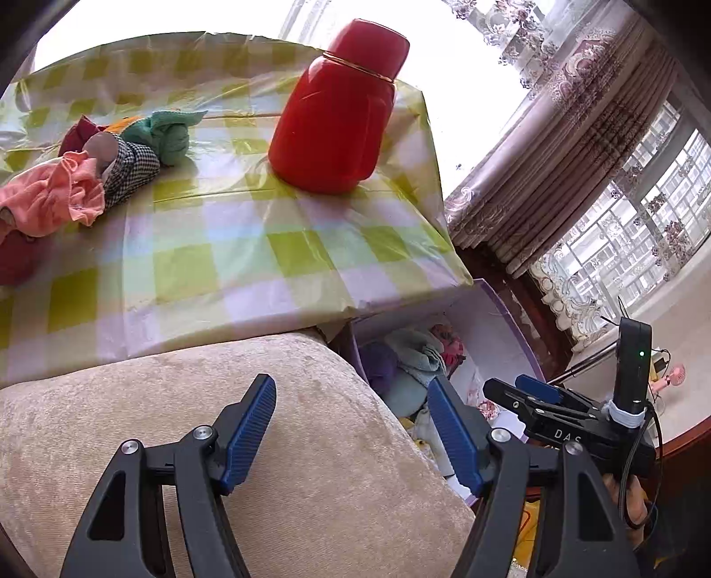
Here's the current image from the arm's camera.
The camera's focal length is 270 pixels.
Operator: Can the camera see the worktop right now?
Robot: yes
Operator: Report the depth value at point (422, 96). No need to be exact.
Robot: 36cm
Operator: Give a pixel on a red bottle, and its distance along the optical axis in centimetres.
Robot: (338, 107), 24cm
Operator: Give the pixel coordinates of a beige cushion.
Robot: (318, 452)
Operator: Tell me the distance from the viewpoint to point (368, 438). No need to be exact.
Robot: 14cm
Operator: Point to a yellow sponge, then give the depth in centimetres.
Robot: not found
